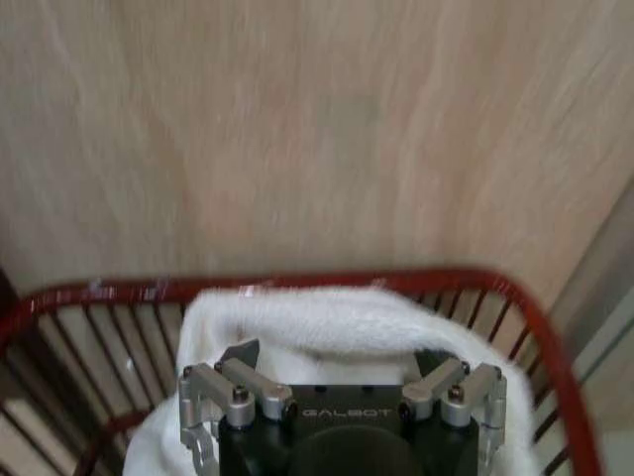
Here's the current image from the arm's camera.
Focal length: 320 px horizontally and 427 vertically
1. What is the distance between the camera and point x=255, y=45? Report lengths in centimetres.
Roughly 19.3 centimetres
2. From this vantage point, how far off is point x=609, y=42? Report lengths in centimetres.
Roughly 20.4 centimetres
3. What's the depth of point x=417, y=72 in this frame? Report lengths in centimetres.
Roughly 20.7 centimetres
